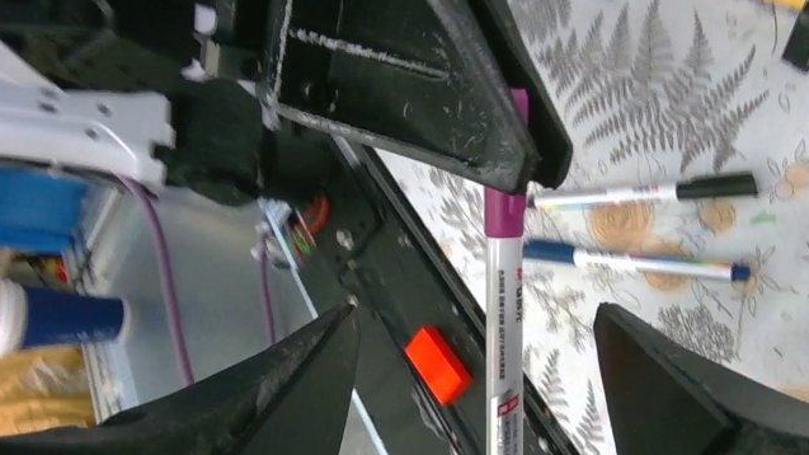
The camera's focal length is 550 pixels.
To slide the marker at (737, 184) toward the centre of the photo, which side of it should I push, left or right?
right

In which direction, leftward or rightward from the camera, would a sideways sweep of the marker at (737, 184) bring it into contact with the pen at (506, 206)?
leftward

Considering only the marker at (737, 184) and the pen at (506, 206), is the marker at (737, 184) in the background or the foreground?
the background

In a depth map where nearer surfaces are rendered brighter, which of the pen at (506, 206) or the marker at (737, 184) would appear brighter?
the pen

